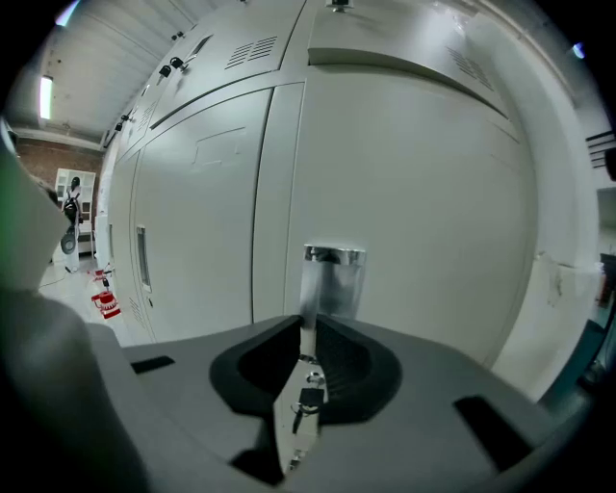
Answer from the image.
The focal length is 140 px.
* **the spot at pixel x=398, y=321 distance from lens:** 97mm
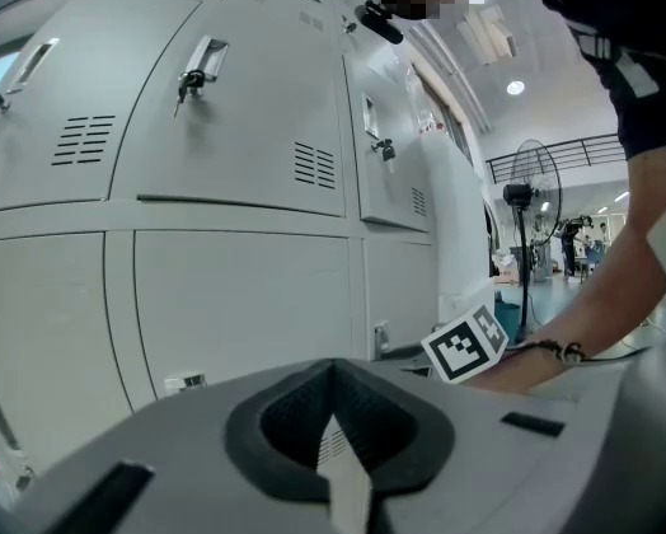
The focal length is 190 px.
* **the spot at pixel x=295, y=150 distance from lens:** 229mm
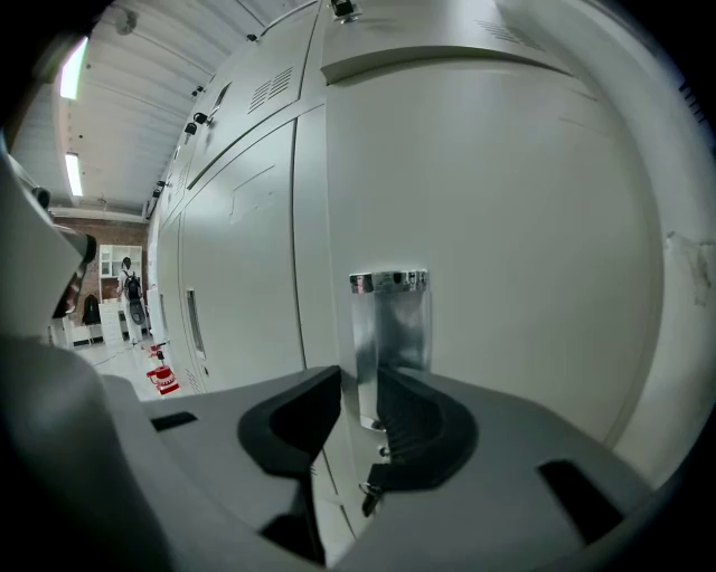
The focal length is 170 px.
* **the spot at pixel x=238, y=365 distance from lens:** 154mm
